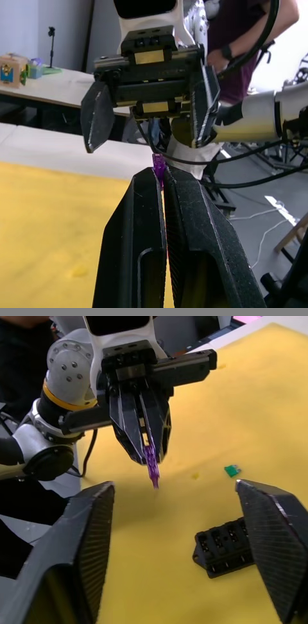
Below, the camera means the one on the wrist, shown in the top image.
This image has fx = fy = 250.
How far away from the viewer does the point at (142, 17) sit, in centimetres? 18.4 centimetres
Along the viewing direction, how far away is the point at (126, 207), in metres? 0.070 metres
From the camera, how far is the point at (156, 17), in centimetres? 18.3 centimetres
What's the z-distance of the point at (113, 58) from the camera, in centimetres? 17.3 centimetres
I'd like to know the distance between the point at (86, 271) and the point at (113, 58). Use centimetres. 24.1 centimetres
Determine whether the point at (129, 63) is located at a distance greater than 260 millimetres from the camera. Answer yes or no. No
